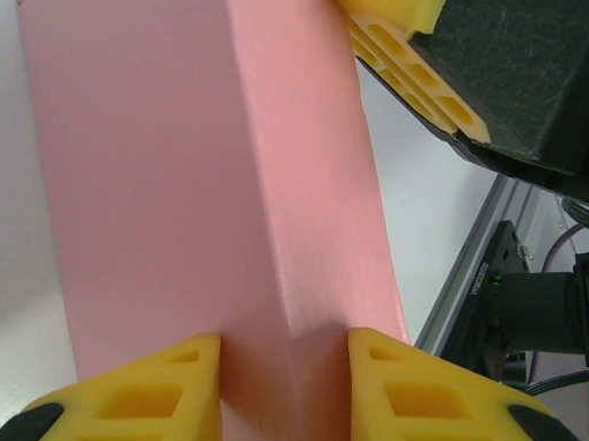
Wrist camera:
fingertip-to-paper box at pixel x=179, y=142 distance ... 4.9 cm.
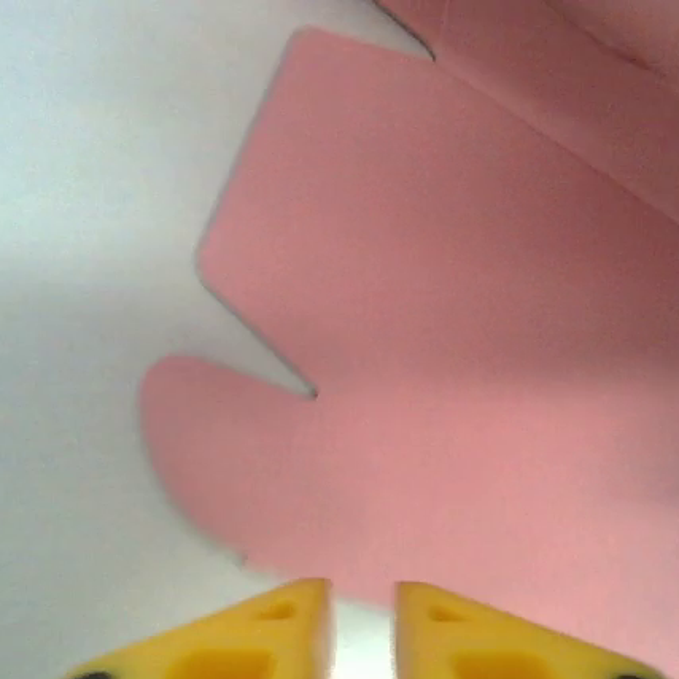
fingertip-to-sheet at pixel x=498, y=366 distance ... 8.5 cm.
